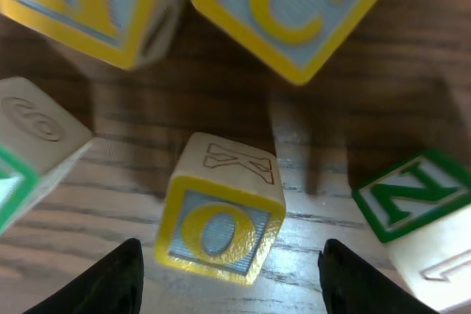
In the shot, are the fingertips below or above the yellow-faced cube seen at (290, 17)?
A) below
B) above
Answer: A
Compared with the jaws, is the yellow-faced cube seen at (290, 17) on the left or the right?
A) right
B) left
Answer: A
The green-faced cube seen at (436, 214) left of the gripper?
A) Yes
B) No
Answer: B
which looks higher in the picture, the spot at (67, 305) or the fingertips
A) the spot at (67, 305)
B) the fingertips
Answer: B
